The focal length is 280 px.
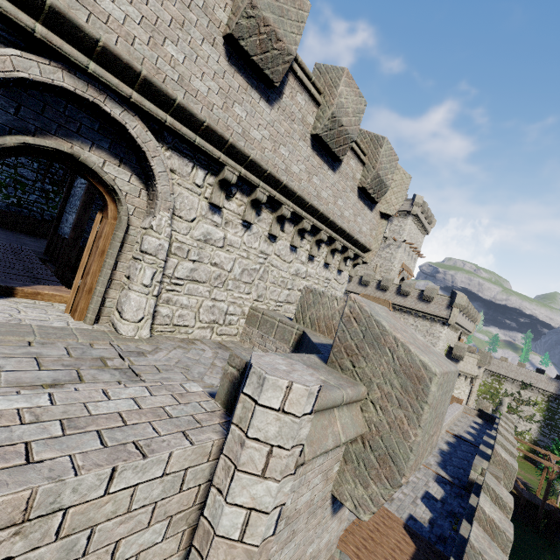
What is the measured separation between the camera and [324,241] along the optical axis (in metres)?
9.20

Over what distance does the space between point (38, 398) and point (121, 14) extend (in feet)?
17.1

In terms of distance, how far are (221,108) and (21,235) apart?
16434mm

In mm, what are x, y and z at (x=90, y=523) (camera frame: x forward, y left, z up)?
(1658, 1122, -1443)

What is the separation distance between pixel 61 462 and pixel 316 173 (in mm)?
7952

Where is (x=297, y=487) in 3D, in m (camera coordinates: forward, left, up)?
(2.53, -0.16, -1.88)

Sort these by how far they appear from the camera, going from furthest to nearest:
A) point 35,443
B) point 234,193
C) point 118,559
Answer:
point 234,193
point 118,559
point 35,443

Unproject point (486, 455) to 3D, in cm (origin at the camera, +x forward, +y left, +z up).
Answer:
(1758, -1294, -1101)

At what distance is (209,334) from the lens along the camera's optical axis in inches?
277

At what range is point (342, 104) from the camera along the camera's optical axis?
7.36 meters

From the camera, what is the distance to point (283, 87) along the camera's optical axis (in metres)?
6.52

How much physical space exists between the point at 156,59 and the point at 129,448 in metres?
5.52

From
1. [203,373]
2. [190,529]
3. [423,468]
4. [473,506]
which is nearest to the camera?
[190,529]

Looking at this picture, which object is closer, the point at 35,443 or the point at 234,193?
the point at 35,443

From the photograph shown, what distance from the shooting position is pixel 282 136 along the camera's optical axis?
682 centimetres

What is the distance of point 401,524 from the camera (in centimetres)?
1154

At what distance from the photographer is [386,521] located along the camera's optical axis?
37.4 ft

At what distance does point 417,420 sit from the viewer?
284cm

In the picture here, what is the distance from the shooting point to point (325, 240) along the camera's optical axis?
917cm

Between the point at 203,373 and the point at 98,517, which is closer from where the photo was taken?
the point at 98,517

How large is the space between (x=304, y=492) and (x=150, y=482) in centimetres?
150

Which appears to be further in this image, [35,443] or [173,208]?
[173,208]

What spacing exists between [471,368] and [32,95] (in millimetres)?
47032
